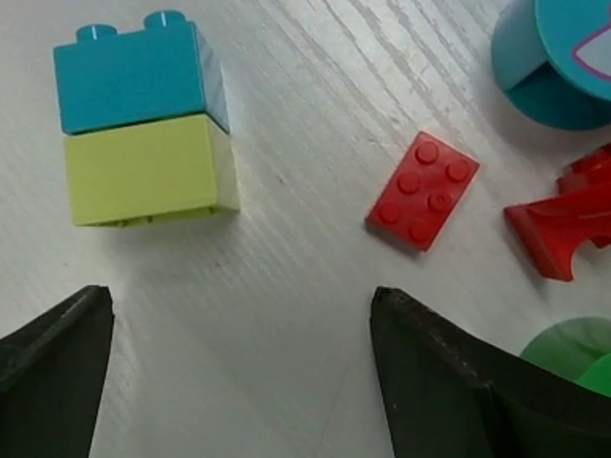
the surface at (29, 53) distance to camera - 15.7 centimeters
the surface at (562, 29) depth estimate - 12.3 centimeters
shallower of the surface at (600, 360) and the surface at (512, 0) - the surface at (600, 360)
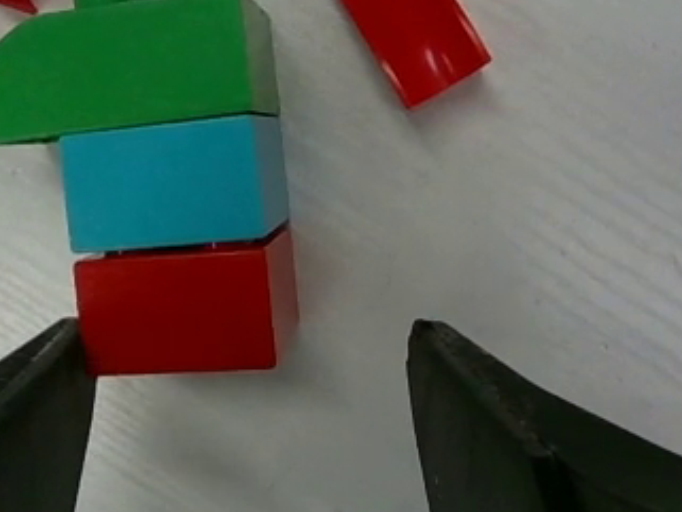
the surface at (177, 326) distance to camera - 13.0 centimeters
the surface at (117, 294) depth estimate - 13.0 centimeters
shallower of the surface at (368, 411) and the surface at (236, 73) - the surface at (236, 73)
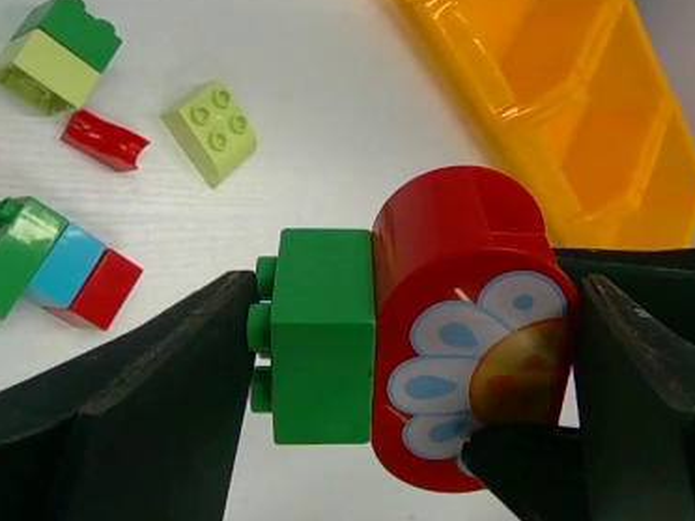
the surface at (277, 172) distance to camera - 43.0 centimeters
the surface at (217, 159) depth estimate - 38.3 centimeters
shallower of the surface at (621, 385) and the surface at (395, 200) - the surface at (621, 385)
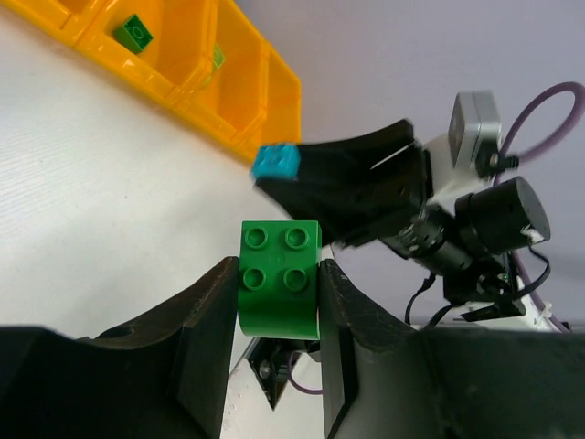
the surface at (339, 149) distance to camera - 28.8 centimeters
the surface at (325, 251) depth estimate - 84.6 centimeters
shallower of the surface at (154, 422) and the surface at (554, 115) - the surface at (154, 422)
